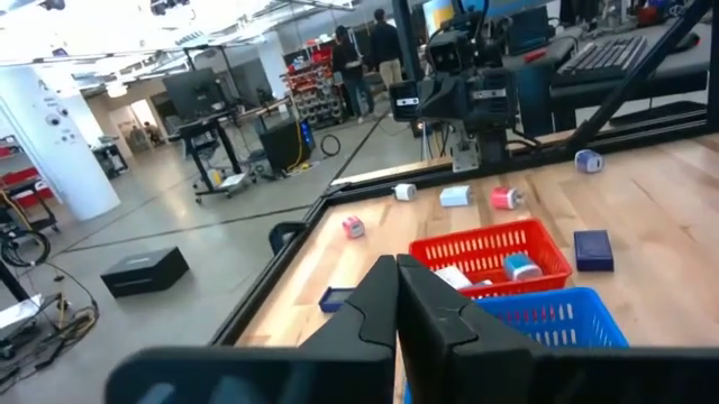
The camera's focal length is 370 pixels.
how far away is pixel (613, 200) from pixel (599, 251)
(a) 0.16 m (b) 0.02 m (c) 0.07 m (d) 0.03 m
a

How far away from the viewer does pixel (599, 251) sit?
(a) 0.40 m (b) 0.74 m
a

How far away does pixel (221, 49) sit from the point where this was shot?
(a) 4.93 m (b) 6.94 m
a

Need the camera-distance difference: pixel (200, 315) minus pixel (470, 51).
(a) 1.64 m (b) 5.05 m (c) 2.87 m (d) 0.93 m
a

